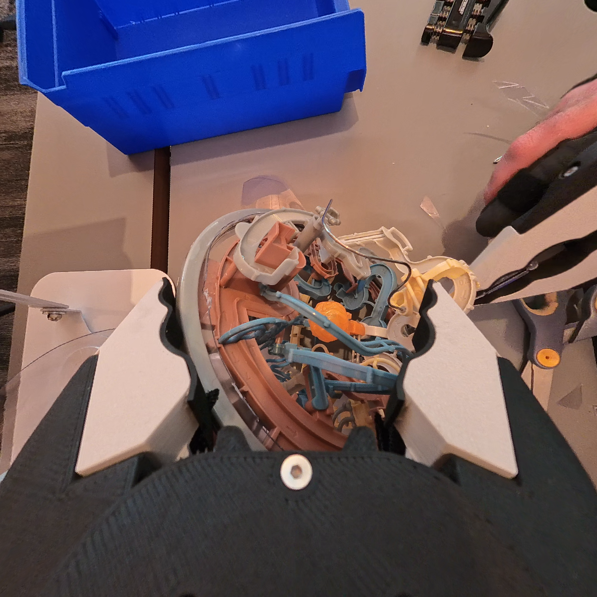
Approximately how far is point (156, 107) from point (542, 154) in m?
0.322

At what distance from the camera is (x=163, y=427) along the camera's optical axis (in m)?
0.061

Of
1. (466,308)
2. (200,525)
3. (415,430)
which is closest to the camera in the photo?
(200,525)

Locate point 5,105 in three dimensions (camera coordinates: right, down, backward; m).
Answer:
(-1.453, -0.958, -1.242)

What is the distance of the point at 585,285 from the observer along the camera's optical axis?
0.170 meters

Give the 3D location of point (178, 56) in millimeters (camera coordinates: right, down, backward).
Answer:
(-96, -195, -201)

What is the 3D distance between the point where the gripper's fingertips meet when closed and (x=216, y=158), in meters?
0.232

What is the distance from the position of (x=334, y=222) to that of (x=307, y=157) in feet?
0.531

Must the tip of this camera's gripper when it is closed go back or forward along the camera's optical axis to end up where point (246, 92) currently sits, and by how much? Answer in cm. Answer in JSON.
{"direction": "forward", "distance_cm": 9.4}

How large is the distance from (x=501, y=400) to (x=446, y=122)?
0.338 m

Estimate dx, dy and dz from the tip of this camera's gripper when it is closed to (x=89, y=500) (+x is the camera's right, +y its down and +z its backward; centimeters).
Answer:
(-4.1, 5.5, 10.3)

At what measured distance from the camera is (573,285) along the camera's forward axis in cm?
17.1

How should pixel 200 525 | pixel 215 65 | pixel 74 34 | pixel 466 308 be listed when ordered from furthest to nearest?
pixel 74 34 → pixel 215 65 → pixel 466 308 → pixel 200 525

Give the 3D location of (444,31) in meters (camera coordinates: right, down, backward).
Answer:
(0.165, -0.301, -0.283)

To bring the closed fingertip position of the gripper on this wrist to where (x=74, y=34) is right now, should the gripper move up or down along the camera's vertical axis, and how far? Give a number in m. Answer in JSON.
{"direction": "up", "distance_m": 0.260}

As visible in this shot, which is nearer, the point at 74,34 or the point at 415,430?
the point at 415,430

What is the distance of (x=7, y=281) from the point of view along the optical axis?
1128 millimetres

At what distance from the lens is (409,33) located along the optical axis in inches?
11.96

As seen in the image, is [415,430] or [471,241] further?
[471,241]

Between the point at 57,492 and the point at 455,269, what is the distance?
0.180 meters

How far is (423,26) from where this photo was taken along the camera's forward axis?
0.997ft

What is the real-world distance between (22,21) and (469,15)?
438 millimetres

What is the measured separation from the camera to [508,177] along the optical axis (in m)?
0.176

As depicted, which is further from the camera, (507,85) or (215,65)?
(507,85)

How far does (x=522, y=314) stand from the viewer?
0.247 m

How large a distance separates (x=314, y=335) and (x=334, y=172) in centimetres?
22.3

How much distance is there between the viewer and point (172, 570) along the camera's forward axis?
0.125 feet
